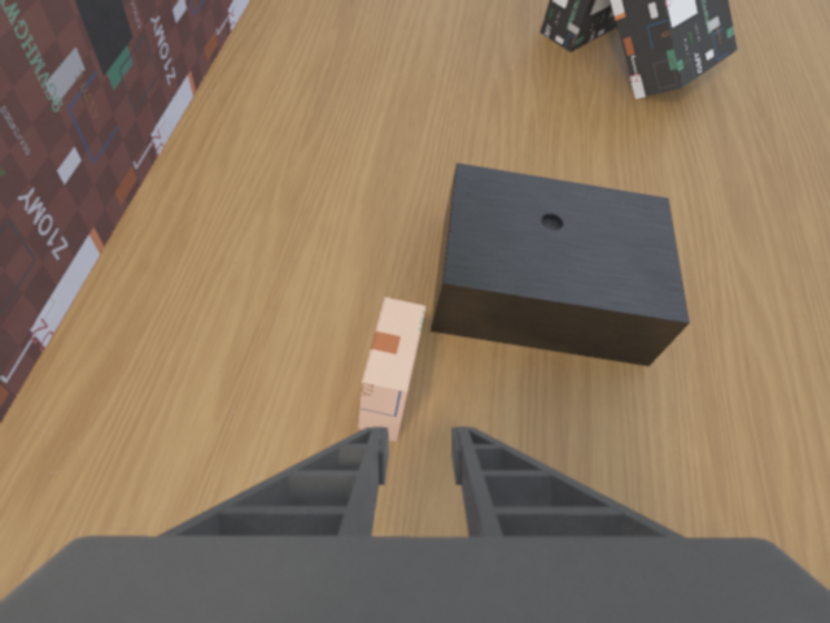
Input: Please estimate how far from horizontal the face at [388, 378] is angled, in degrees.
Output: 1
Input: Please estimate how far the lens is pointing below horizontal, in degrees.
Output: 56
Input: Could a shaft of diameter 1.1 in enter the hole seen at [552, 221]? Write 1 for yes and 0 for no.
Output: 0
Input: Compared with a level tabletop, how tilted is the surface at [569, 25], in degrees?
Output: 90
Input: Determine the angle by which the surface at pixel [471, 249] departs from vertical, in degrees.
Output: 90
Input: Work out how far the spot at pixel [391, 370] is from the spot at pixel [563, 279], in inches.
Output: 4.3
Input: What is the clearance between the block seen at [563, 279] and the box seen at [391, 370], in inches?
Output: 0.9
